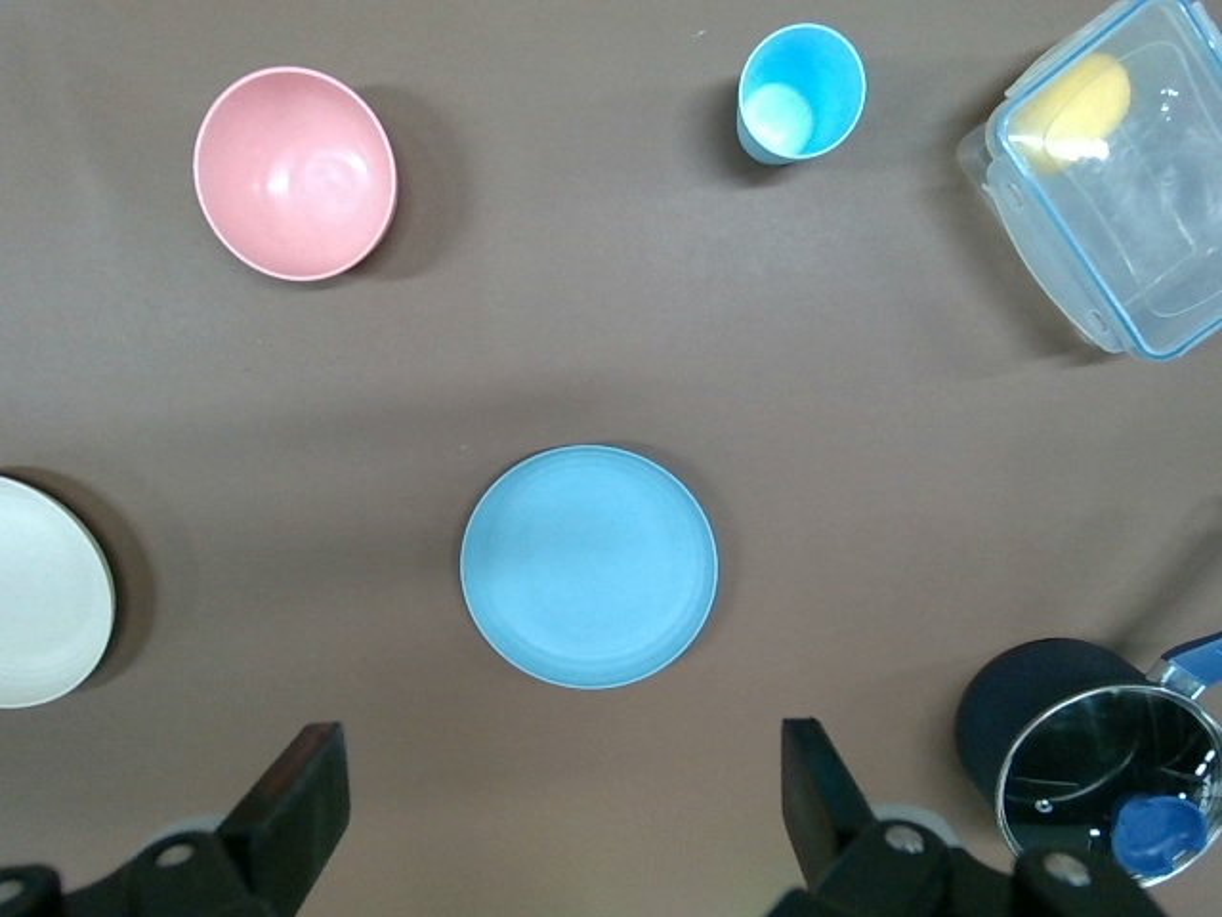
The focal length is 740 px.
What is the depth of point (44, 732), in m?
0.637
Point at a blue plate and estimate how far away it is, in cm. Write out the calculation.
Pixel: (587, 566)
Edge pixels: (459, 567), (718, 567)
Apparent size = 718 - 459 = 259 px
Actual size ≈ 20.4 cm
Distance from the camera = focal length * actual size / apparent size = 740 * 20.4 / 259 = 58.3 cm
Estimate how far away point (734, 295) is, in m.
0.552
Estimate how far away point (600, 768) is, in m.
0.632
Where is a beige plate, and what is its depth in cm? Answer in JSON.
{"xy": [44, 593], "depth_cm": 58.9}
